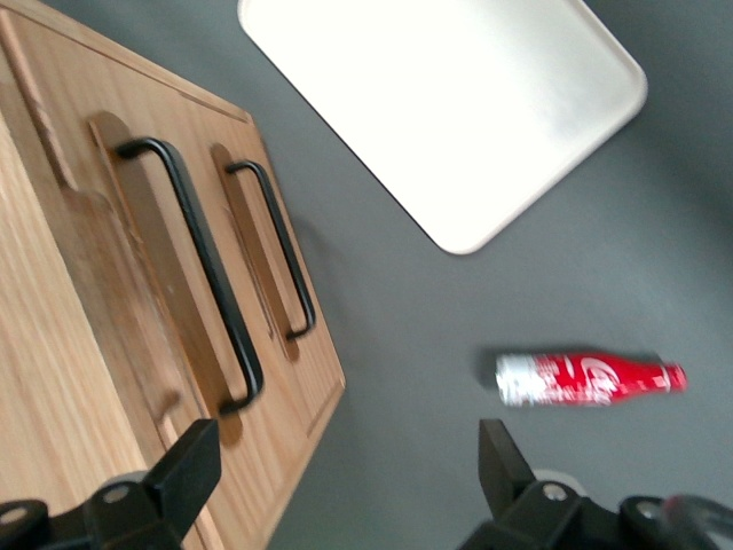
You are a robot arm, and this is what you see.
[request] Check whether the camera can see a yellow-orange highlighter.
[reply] no
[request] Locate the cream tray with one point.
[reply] (x=458, y=91)
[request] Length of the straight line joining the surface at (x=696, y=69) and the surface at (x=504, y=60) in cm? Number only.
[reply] 19.0
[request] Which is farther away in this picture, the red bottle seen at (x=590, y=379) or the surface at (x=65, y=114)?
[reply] red bottle seen at (x=590, y=379)
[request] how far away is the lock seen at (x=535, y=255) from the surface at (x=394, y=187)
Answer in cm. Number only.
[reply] not in view
